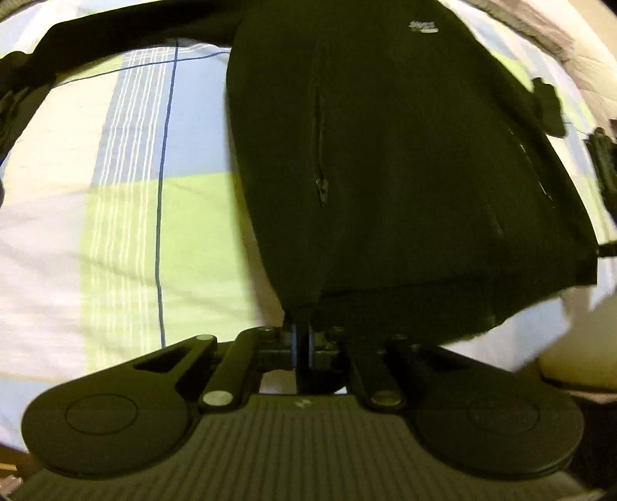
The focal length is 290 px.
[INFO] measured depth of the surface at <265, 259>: 0.22 metres
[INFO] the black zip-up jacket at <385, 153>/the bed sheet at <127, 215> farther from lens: The black zip-up jacket
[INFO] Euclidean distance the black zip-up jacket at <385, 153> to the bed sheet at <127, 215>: 0.24 metres
